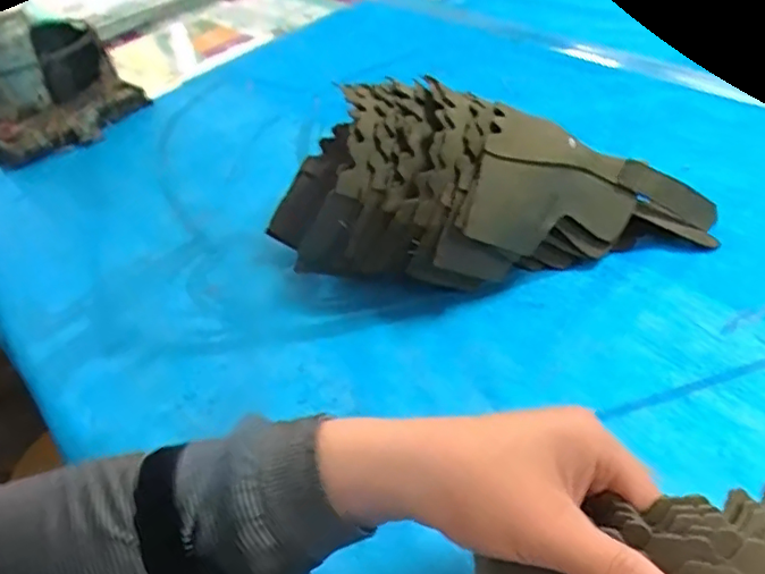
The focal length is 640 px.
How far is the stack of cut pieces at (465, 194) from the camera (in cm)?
53.2
